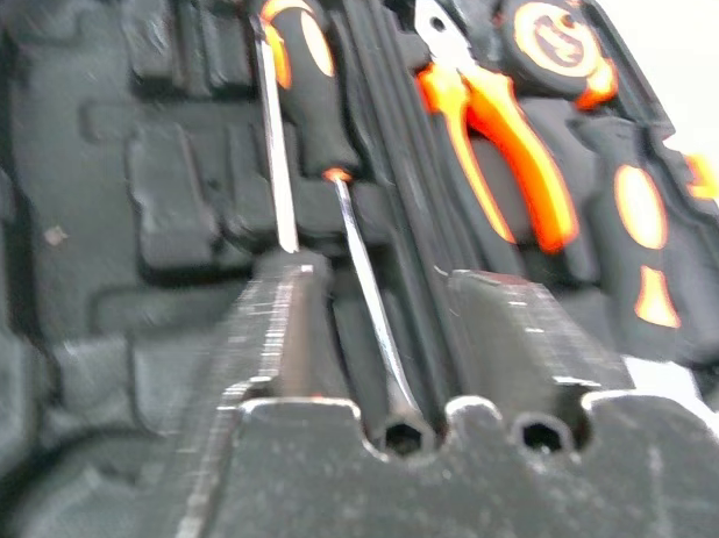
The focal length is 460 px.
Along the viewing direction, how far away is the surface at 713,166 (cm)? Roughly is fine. 22 cm
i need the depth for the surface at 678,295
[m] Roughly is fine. 0.18 m
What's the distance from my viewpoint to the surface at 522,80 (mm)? 213 mm
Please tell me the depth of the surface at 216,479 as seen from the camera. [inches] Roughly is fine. 2 in
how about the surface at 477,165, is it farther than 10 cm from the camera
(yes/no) Yes
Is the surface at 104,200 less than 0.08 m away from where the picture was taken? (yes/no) No
